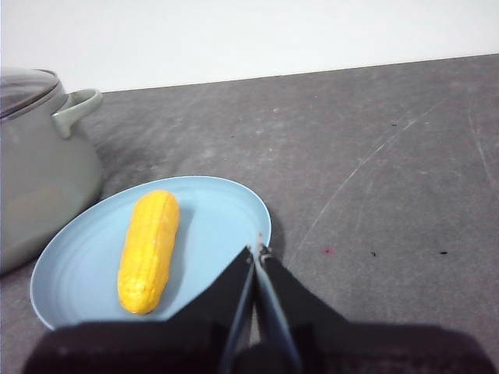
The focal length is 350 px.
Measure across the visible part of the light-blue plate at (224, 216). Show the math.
Real span ≈ 20.0 cm
Edges: (45, 324), (236, 183)
Span in pixels = √((236 − 45)² + (324 − 183)²) = 237 px
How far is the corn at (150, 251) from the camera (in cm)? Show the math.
Real span ≈ 3.8 cm
Edges: (123, 247), (171, 255)
Span in pixels = √((171 − 123)² + (255 − 247)²) = 49 px
Depth = focal length × real span / span in pixels = 350 × 3.8 / 49 = 27.1 cm
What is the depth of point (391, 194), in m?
0.352
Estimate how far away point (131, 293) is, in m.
0.249
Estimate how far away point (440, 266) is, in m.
0.270
